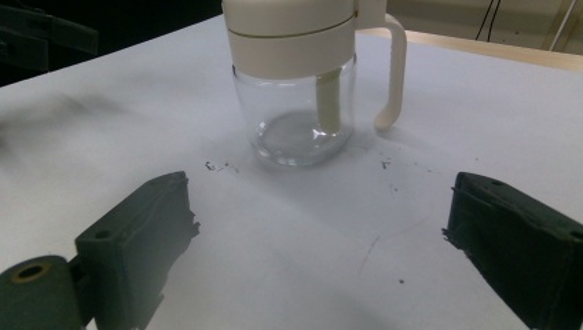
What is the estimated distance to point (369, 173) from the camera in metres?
0.207

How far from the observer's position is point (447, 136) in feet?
0.744

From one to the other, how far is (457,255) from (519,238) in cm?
9.6

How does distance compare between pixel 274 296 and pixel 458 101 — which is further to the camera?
pixel 458 101

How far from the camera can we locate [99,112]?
12.53 inches

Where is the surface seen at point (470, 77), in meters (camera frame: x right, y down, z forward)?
(0.177, -0.086, 0.292)

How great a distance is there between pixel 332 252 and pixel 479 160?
12.6 cm

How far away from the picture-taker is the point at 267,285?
6.06 inches

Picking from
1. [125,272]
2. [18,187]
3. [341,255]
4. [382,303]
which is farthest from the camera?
[18,187]

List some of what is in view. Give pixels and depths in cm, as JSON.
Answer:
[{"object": "cream tube", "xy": [329, 99], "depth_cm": 18.8}, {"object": "cream handle", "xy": [393, 73], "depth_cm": 20.8}]

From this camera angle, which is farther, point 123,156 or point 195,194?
point 123,156

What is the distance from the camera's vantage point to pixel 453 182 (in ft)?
0.633

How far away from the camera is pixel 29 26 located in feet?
0.881

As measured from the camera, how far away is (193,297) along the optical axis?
153 millimetres

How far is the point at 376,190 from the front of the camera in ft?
0.638

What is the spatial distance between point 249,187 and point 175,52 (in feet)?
1.054

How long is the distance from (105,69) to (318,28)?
378 mm

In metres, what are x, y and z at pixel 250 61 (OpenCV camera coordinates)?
(-0.023, -0.060, 0.172)
